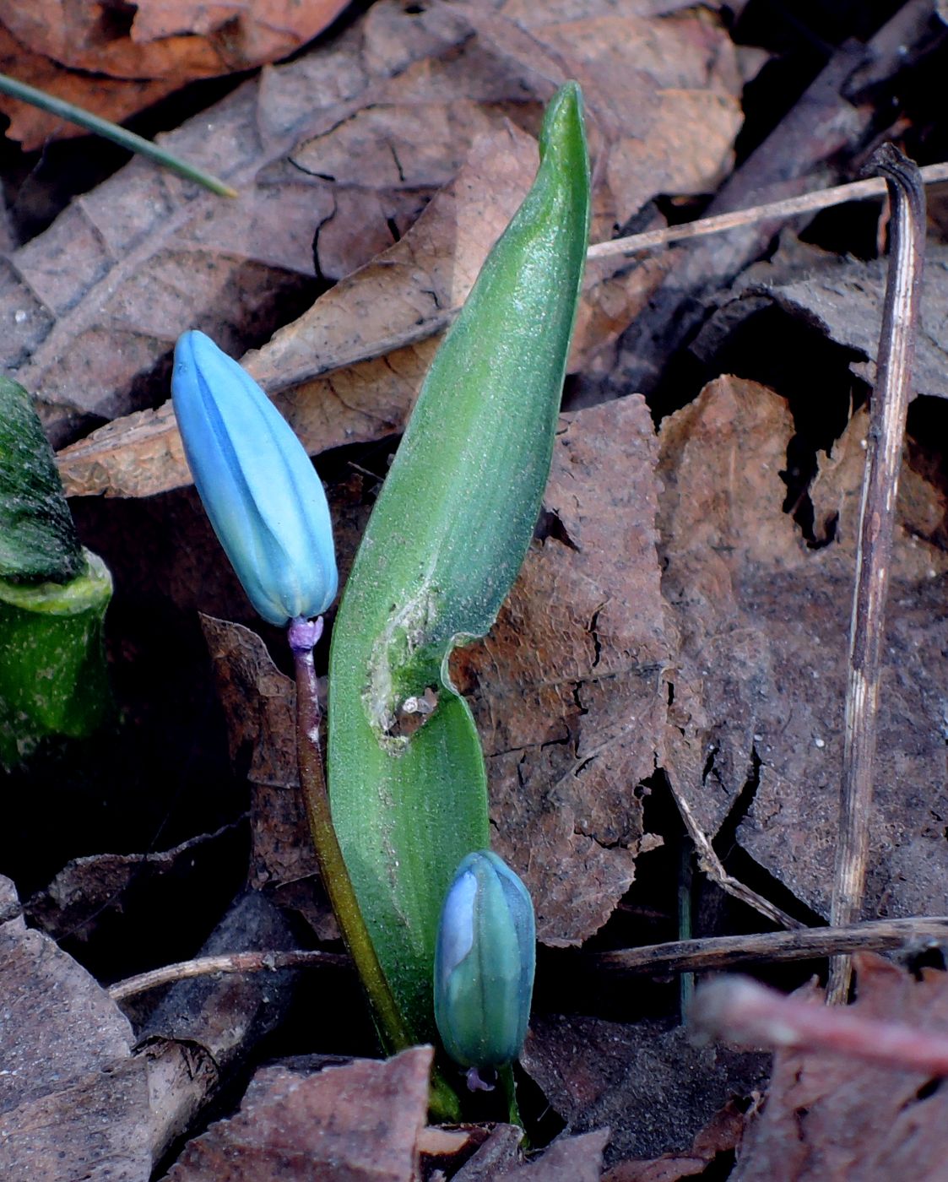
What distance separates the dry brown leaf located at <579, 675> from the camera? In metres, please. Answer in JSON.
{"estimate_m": 0.097}
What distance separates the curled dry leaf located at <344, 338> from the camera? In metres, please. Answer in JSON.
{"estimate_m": 0.112}
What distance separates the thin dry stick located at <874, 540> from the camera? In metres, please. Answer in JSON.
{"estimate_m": 0.094}
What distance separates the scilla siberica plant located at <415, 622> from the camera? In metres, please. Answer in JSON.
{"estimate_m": 0.089}
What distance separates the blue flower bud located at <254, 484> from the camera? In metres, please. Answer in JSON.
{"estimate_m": 0.084}
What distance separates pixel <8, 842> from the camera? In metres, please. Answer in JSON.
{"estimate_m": 0.102}
